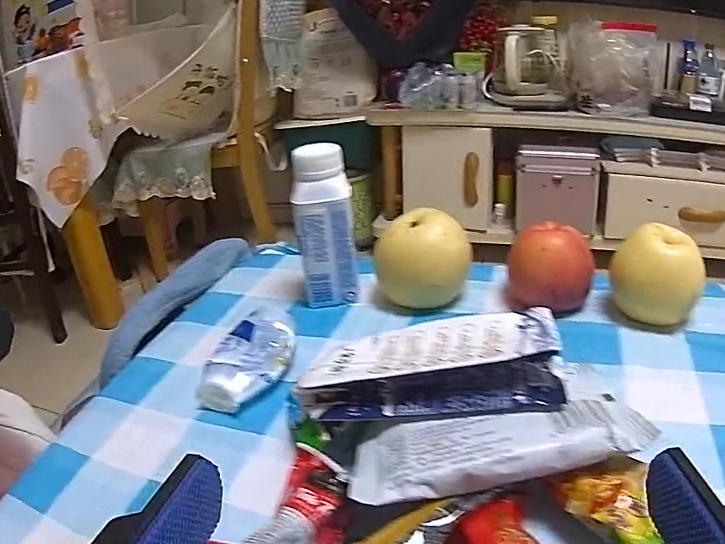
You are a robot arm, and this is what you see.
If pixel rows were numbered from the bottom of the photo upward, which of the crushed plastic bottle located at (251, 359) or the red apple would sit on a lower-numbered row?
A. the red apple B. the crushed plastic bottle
B.
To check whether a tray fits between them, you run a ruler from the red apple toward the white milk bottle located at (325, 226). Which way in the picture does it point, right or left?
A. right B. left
B.
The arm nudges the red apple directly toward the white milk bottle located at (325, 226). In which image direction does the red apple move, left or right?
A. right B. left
B.
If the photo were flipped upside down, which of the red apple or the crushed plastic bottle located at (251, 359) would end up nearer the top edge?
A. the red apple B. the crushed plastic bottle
B.
